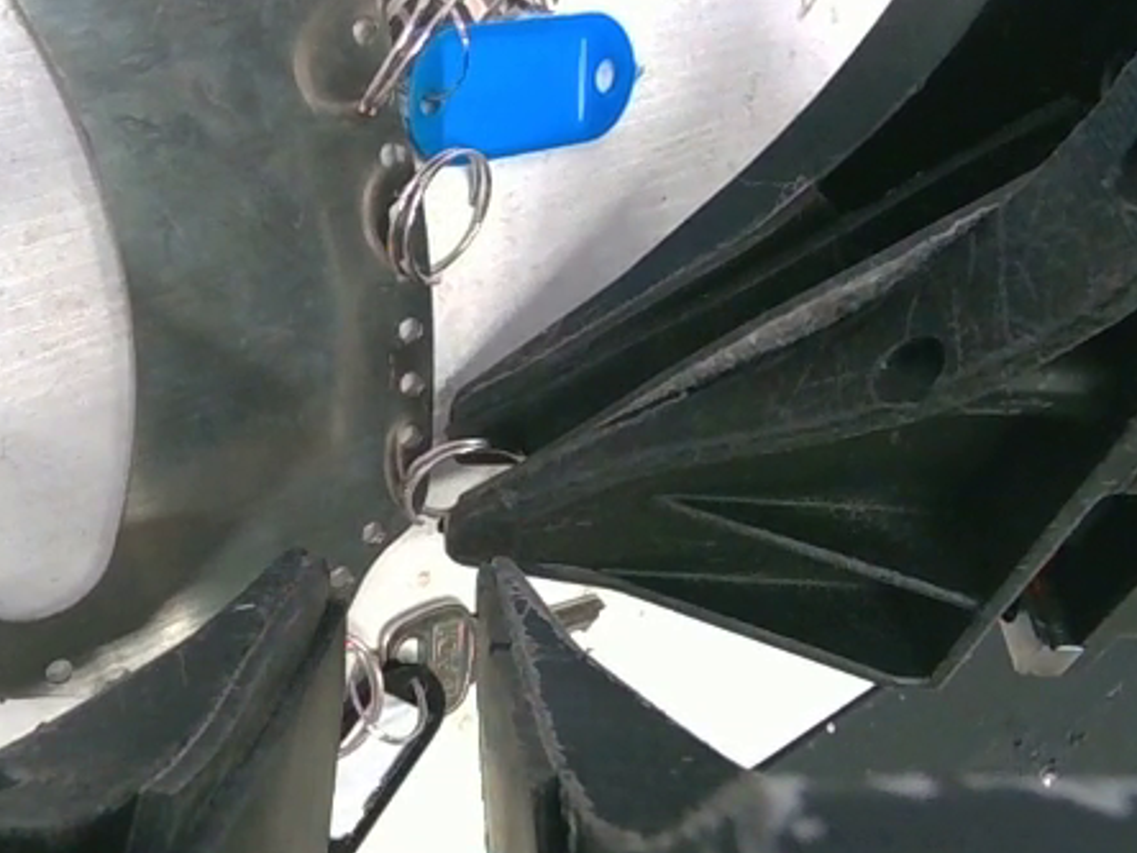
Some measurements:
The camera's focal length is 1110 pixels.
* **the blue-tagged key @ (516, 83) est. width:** 2 centimeters
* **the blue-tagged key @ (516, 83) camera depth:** 18 centimeters
